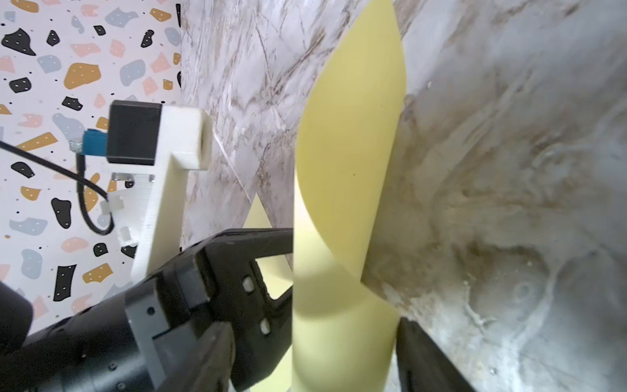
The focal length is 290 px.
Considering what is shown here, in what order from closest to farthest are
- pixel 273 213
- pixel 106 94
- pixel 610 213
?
pixel 610 213
pixel 273 213
pixel 106 94

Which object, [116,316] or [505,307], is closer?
[505,307]

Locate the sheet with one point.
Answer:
(355, 114)

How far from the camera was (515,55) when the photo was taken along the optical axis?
111mm

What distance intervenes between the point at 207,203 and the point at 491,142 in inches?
15.08

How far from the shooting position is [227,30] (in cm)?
36.2

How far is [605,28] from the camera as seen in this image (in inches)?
3.55

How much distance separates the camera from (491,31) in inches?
4.61

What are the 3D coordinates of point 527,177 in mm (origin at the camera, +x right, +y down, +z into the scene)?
(81, -7, 111)

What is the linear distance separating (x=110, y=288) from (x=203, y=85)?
0.380 metres

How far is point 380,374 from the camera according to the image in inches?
3.98

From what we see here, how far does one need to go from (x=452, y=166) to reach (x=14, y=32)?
0.708m

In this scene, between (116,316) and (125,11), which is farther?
(125,11)

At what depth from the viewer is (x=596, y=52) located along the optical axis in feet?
0.304

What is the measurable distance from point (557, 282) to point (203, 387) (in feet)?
0.384

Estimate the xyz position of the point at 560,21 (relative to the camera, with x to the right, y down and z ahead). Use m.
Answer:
(0.088, -0.058, 0.099)

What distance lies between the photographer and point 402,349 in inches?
3.51

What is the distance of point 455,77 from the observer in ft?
0.427
